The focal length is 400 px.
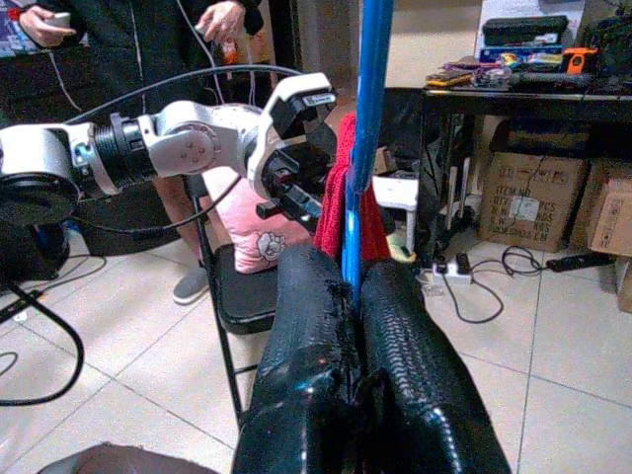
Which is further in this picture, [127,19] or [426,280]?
[426,280]

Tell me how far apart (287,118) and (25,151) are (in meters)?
0.21

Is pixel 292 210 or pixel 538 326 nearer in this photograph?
pixel 292 210

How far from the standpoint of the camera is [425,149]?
4.361ft

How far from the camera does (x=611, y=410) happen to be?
95.2 centimetres

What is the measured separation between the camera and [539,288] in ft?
4.39

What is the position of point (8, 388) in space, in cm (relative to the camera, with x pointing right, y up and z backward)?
(-92.9, -46.1, -118.7)

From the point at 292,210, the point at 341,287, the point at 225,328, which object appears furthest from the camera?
the point at 225,328

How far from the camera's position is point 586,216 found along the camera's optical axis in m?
1.42

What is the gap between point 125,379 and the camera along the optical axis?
1160 mm

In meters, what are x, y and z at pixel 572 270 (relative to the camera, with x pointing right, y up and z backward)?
(0.910, -0.126, -1.409)

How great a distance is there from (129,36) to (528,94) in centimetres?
111.4

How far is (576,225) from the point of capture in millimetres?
1456

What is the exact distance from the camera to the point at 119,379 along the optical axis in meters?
1.16

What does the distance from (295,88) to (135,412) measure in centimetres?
107.2

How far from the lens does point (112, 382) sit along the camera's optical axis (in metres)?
1.16

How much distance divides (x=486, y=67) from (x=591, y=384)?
0.98 metres
